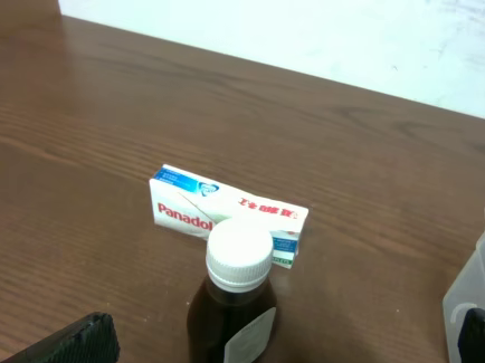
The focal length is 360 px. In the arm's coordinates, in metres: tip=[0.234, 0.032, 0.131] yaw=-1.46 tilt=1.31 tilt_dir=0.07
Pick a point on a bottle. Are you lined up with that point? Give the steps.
Bottle: at (234, 306)
Going straight down, the gripper lands: below the picture
Gap right in the picture ≈ -0.011 m
Gap up in the picture ≈ 0.045 m
Picture right, in the arm's axes = (cos(yaw), sin(yaw)) = (cos(-1.46), sin(-1.46)) = (0.111, -0.994)
Picture up, in the arm's axes = (-sin(yaw), cos(yaw)) = (0.994, 0.111)
Move = gap right · picture right + gap up · picture up = -0.011 · (0.111, -0.994) + 0.045 · (0.994, 0.111) = (0.044, 0.016) m
Goal = tip + move = (0.234, 0.032) + (0.044, 0.016) = (0.278, 0.048) m
Distance to move = √(0.044² + 0.016²) = 0.047 m
Lined up (within 0.02 m)? 0.047 ≥ 0.02, so no
